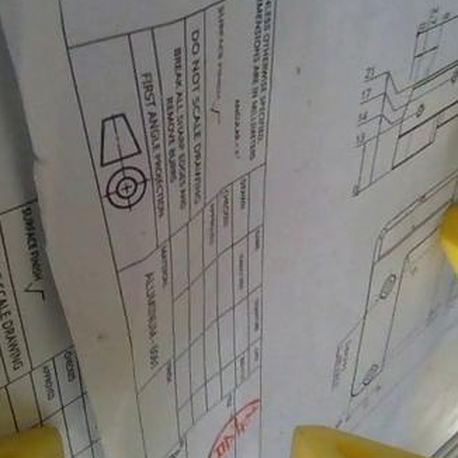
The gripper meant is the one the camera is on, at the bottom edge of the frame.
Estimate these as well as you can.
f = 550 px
Shift needed to aim at the drawing sheet at [262, 93], excluding any forward motion?
A. right 1.4 cm, up 5.5 cm
B. right 1.4 cm, down 5.5 cm

A. right 1.4 cm, up 5.5 cm

How much further along its pointing direction must the tool tip go to reach the level of the drawing sheet at [262, 93]?
A. 5.6 cm
B. 3.8 cm
C. 2.6 cm

C. 2.6 cm

